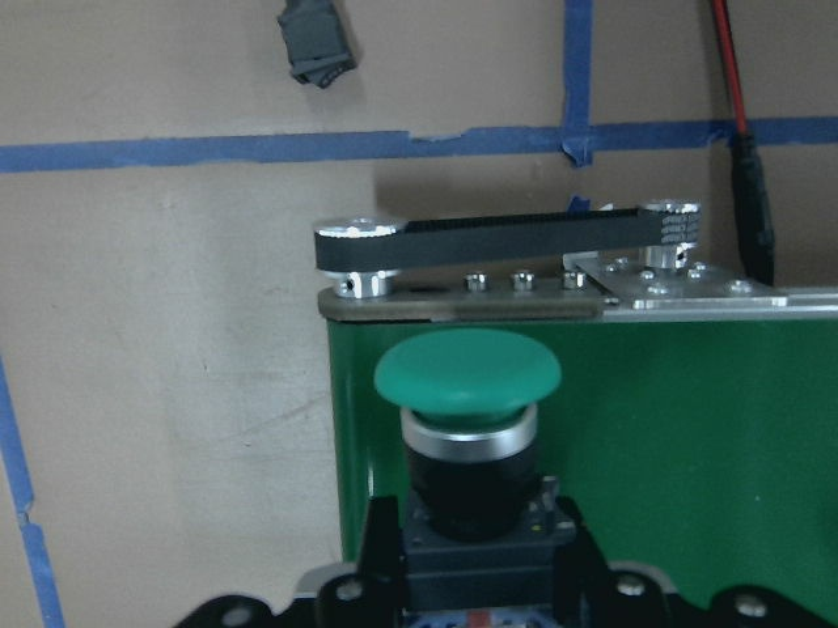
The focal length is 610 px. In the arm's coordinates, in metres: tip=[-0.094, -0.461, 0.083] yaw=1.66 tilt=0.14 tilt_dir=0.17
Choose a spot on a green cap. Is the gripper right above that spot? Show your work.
Green cap: at (464, 378)
Going straight down, the gripper lands at: (469, 533)
Gap right in the image ≈ -0.002 m
Gap up in the image ≈ 0.050 m
Image right, in the arm's axes = (cos(yaw), sin(yaw)) = (cos(1.66), sin(1.66)) = (-0.089, 0.996)
Image up, in the arm's axes = (-sin(yaw), cos(yaw)) = (-0.996, -0.089)
Move = gap right * image right + gap up * image up = -0.002 * (-0.089, 0.996) + 0.050 * (-0.996, -0.089) = (-0.050, -0.006) m
New position = tip + move = (-0.094, -0.461) + (-0.050, -0.006) = (-0.144, -0.467) m
Length of the move = sqrt((-0.050)^2 + (-0.006)^2) = 0.050 m
Lined up (within 0.02 m)? 0.050 >= 0.02, so no
